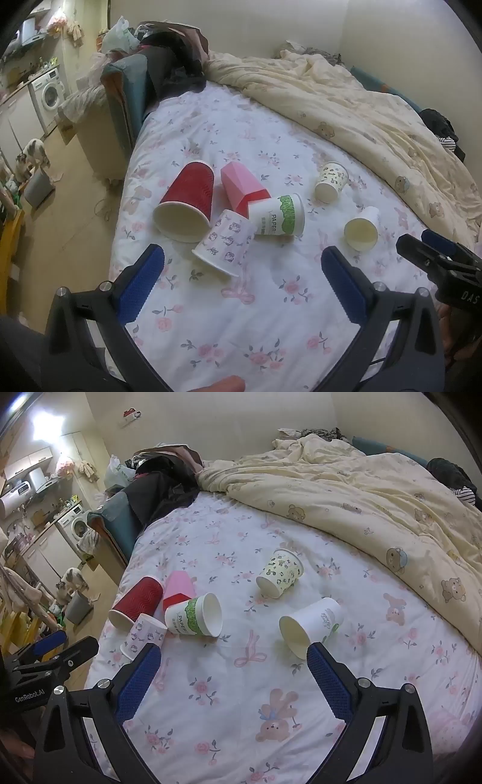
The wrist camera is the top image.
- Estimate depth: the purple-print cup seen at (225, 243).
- Close to 21.6 centimetres.
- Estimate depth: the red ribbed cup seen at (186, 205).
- Close to 23.1 centimetres.
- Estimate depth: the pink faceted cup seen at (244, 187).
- Close to 29.2 centimetres.
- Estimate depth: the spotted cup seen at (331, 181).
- Close to 34.6 centimetres.
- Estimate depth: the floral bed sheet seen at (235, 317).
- Close to 21.0 centimetres.
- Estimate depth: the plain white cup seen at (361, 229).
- Close to 28.6 centimetres.
